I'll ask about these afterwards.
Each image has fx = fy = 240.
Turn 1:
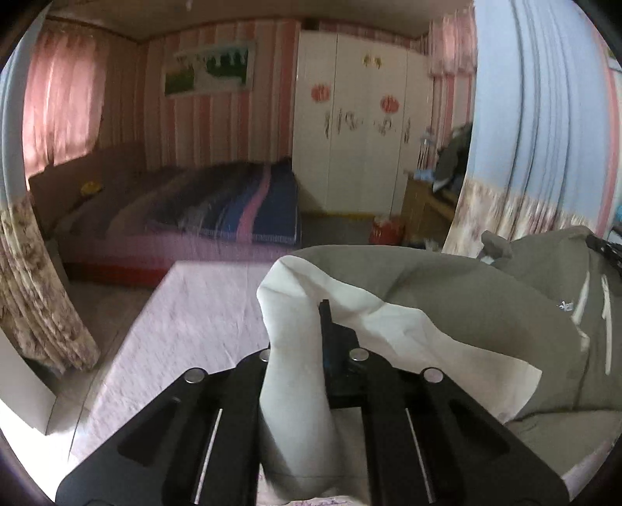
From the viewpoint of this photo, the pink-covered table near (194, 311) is 1.3 ft away.
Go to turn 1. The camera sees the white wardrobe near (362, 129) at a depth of 7.5 ft.
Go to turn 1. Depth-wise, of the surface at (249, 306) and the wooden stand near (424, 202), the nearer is the surface at (249, 306).
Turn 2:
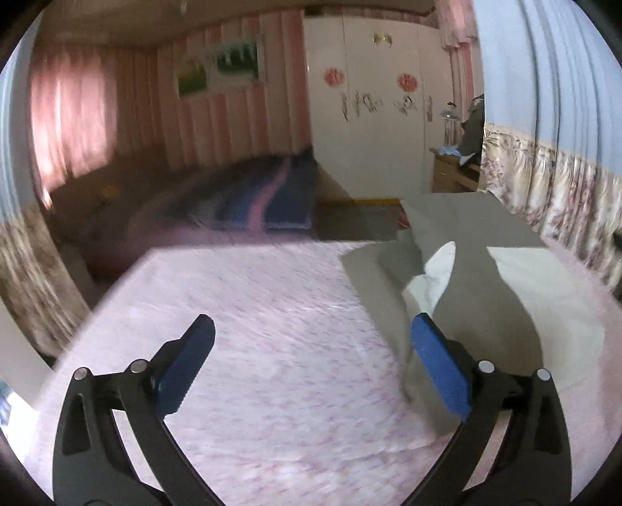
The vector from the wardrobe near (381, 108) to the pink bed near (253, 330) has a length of 8.1 ft.
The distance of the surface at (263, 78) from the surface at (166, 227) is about 7.6 ft.
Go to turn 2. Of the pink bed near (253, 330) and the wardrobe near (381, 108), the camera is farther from the wardrobe.
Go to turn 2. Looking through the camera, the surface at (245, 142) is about 9.2 ft away.
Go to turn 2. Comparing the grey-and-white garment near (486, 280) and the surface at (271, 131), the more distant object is the surface at (271, 131).
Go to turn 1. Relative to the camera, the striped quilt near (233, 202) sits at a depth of 4.8 ft.
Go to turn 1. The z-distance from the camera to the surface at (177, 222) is 4.0 ft.
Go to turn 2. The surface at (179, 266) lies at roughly 1.3 ft from the camera.
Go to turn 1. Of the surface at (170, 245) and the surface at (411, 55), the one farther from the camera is the surface at (411, 55).
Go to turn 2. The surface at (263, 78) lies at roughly 7.8 ft from the camera.
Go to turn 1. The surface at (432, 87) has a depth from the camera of 6.8 ft.
